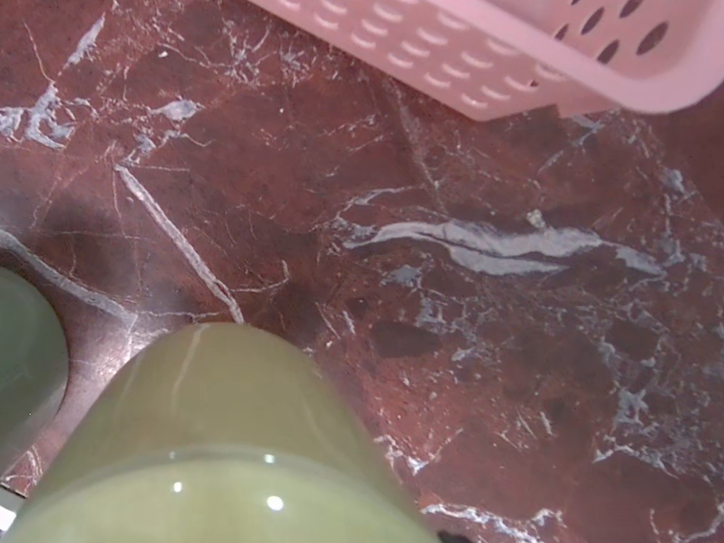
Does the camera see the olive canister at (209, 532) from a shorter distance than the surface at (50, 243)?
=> Yes.
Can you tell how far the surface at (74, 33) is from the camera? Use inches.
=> Around 7.0 inches.
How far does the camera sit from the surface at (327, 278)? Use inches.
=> Around 8.4 inches.
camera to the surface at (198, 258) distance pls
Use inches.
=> Around 7.8 inches.
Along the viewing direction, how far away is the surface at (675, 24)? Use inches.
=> Around 6.0 inches.
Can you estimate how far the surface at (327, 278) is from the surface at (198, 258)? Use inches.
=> Around 2.1 inches.
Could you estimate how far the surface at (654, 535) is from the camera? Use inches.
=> Around 10.3 inches.
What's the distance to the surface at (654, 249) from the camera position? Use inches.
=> Around 9.7 inches.
